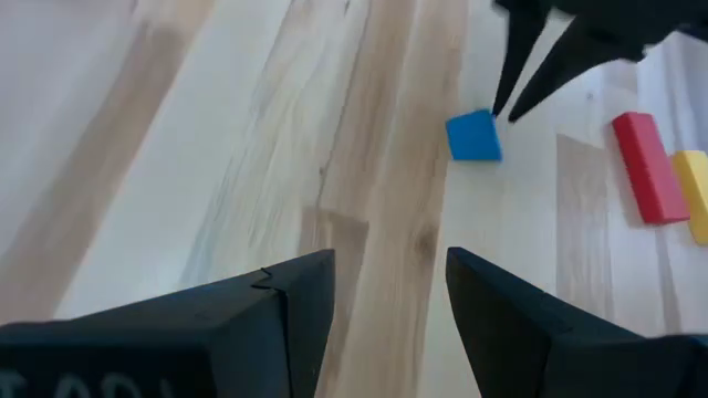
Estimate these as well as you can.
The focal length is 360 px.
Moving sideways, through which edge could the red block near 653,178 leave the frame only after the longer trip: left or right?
left
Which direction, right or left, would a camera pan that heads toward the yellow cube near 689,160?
right
